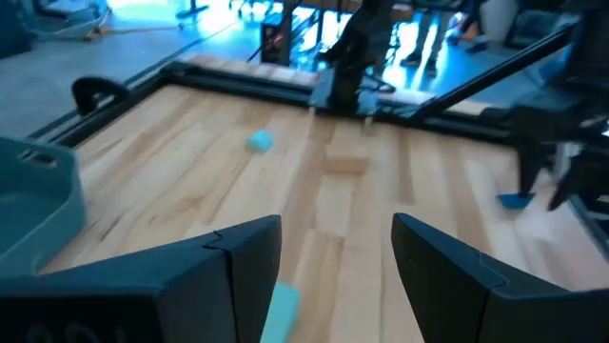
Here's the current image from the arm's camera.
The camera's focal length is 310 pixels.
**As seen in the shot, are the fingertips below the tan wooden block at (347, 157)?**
yes

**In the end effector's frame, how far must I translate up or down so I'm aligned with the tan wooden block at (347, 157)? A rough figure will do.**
8 cm down

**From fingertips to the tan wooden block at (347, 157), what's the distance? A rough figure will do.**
35 cm

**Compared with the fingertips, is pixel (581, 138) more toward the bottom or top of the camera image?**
top

